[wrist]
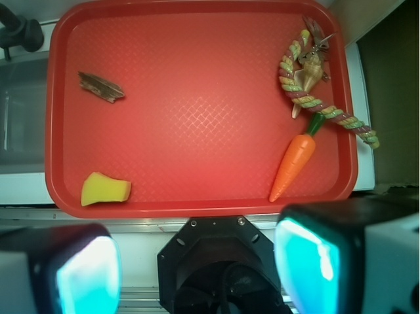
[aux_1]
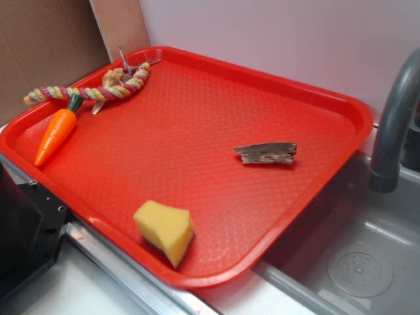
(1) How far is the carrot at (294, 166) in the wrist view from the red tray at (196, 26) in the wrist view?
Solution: 9.3 inches
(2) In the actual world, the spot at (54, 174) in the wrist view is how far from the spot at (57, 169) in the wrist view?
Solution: 0.3 inches
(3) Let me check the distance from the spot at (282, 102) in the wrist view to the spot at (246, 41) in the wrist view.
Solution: 4.0 inches
